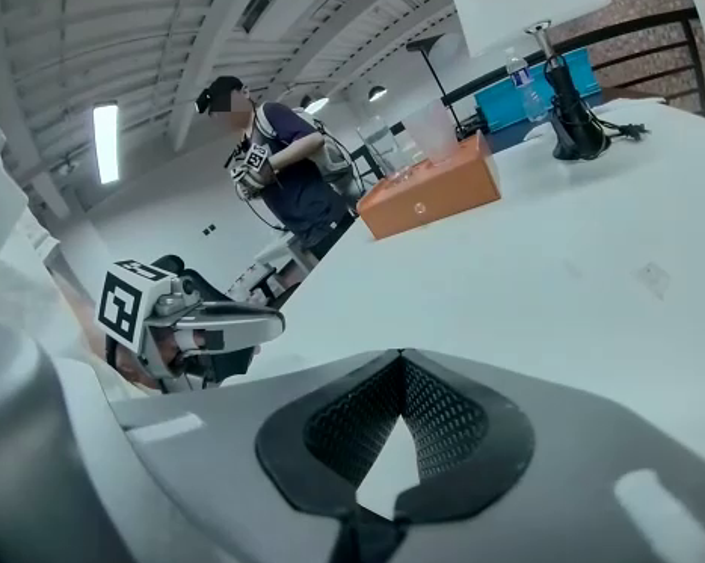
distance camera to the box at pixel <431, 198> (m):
0.321
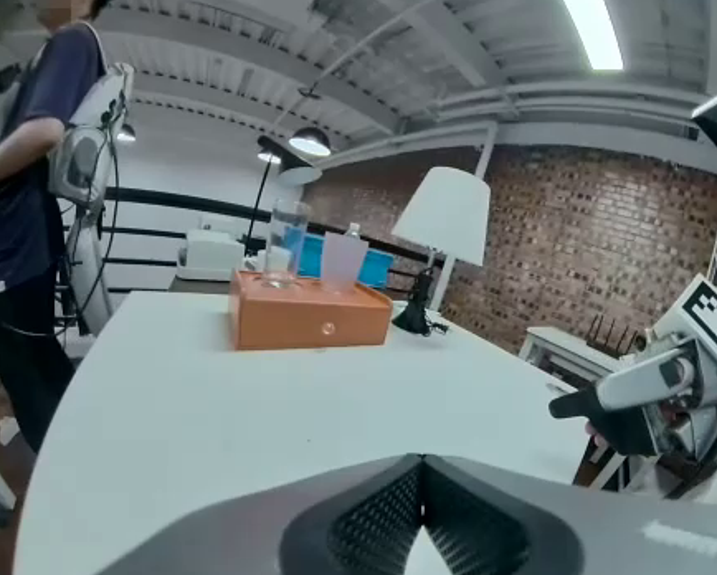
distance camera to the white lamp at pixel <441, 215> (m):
0.464
